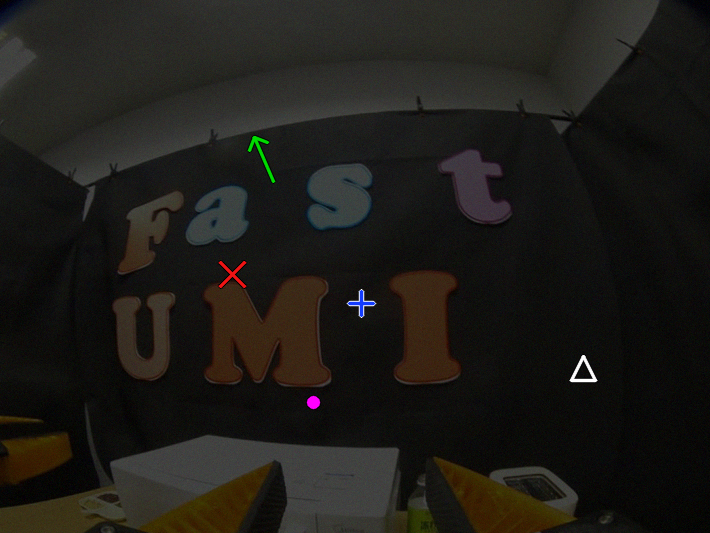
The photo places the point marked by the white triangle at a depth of 0.651 meters.
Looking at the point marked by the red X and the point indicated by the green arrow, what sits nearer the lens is the point marked by the red X.
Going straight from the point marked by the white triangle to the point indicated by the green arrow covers 1.277 meters.
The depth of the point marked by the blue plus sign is 0.799 meters.
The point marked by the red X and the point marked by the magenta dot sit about 0.451 meters from each other.
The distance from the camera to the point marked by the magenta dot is 0.739 meters.
